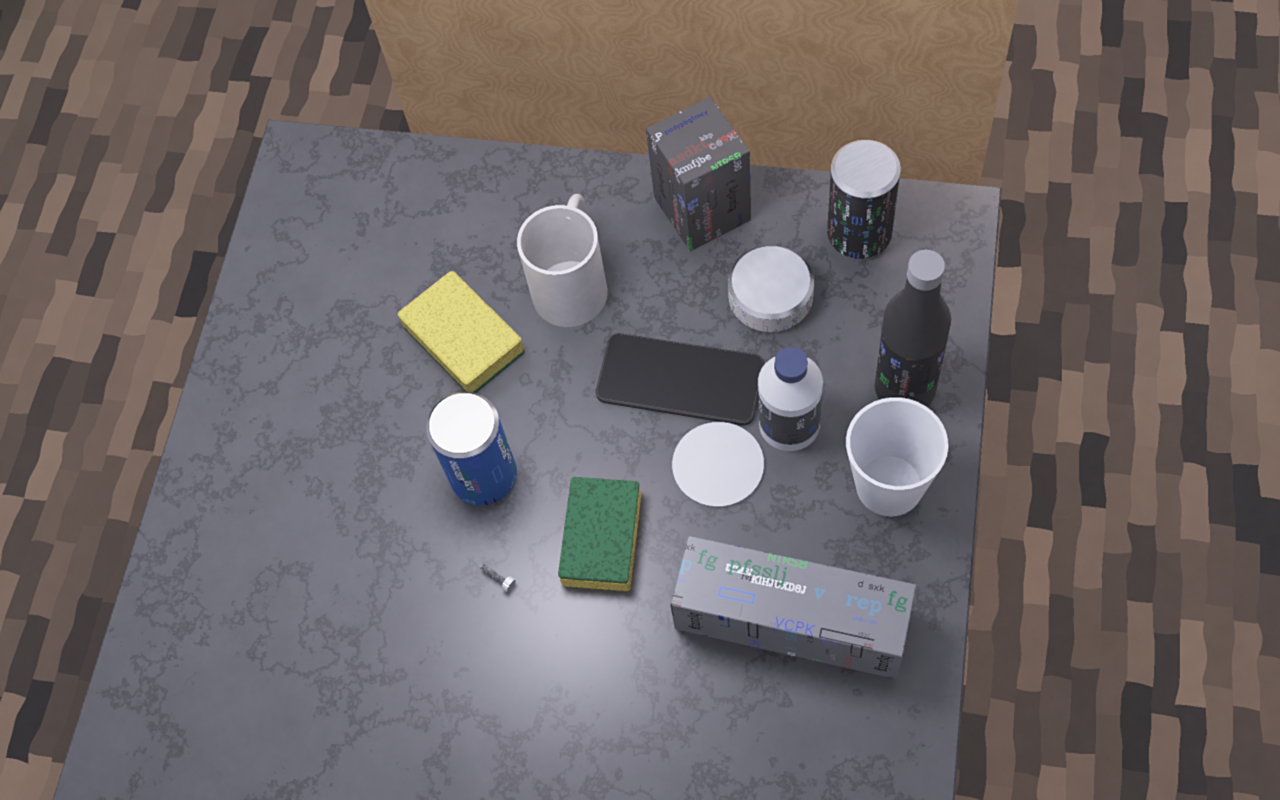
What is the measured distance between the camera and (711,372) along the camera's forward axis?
1.542m

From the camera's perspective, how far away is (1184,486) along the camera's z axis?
94.61 inches

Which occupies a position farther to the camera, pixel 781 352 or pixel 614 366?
pixel 614 366

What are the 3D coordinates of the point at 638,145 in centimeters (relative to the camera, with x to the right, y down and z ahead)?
(-0.2, -36.0, 222.0)

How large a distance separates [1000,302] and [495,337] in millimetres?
1254

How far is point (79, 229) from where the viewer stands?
9.073 feet

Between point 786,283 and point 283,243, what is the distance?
534 millimetres

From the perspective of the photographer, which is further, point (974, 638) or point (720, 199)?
point (974, 638)

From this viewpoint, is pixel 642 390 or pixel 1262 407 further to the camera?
pixel 1262 407

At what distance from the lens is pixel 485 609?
146.2 cm

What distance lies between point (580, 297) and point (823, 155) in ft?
2.434

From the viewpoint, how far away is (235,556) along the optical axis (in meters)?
1.504

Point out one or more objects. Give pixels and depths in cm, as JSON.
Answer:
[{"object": "bottle", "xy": [914, 334], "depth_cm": 138.2}]

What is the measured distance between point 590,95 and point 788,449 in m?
0.805

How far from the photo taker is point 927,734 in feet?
4.530

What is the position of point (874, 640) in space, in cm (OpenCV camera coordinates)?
(20.2, 20.7, 134.8)

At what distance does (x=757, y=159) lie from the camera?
2204 mm

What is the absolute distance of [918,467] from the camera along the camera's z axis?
1477 mm
